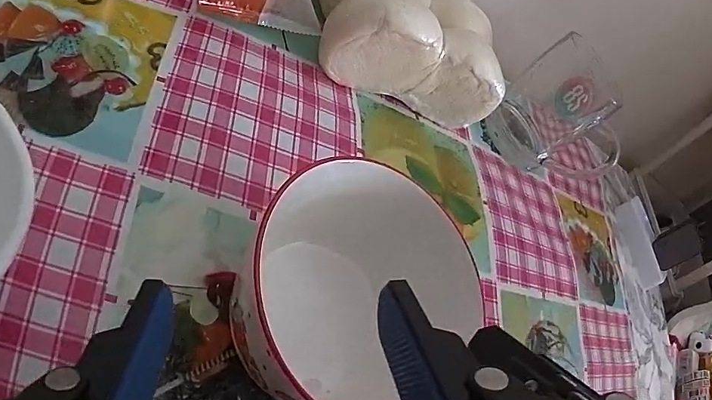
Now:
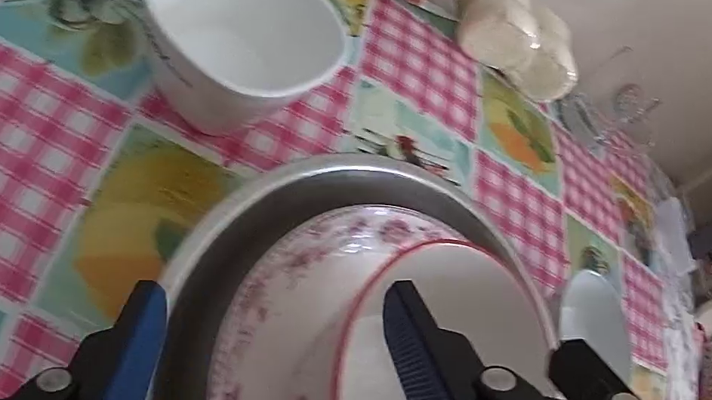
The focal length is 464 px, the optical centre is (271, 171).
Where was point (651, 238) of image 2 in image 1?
[613, 260]
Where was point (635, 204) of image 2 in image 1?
[591, 224]
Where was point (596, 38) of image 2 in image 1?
[524, 18]
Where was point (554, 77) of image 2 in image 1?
[473, 95]
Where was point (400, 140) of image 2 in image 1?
[211, 283]
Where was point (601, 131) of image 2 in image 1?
[543, 148]
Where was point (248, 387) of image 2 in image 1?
out of view
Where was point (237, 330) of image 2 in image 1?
out of view
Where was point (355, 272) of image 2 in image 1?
out of view
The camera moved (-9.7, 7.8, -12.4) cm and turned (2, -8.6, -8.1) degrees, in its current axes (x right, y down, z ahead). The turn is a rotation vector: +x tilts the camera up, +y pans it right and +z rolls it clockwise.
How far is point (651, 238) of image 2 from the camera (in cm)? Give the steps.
In image 1: (613, 260)
Lens distortion: too large to triangulate
Depth by eye ≈ 46.0 cm
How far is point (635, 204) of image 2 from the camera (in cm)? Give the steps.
In image 1: (591, 224)
Lens distortion: too large to triangulate
Depth by eye ≈ 47.2 cm
